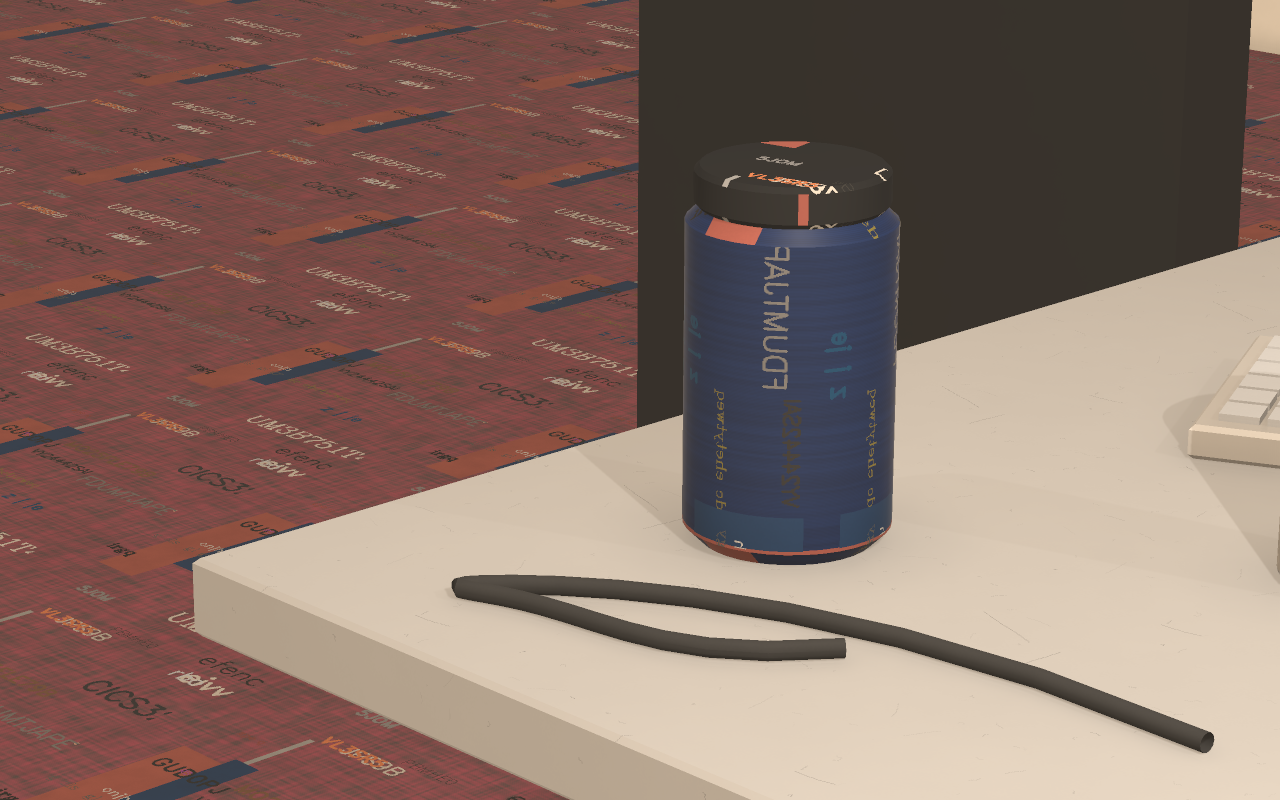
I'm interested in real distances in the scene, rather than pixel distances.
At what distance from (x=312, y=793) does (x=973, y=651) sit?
1.651 m

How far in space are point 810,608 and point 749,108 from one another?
1706mm

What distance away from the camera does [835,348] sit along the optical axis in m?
1.267

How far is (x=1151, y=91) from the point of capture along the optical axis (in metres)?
2.612

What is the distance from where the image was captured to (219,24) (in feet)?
17.896

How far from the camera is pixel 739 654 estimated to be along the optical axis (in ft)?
3.958

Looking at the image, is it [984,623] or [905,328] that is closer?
[984,623]

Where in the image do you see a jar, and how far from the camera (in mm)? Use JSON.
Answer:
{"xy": [790, 352], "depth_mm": 1264}

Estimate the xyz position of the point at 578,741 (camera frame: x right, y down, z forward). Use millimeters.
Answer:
(-20, 109, 1162)

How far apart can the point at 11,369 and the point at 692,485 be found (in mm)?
2607

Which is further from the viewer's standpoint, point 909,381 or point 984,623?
point 909,381

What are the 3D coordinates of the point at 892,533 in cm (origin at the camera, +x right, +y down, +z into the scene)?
(9.2, 4.9, 132.7)

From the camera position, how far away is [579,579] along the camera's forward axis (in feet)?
4.140

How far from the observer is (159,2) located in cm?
560.5

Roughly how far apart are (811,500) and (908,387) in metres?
0.221

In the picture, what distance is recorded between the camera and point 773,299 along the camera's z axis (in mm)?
1259

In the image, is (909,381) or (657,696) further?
(909,381)

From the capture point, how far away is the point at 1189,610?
1.255 meters
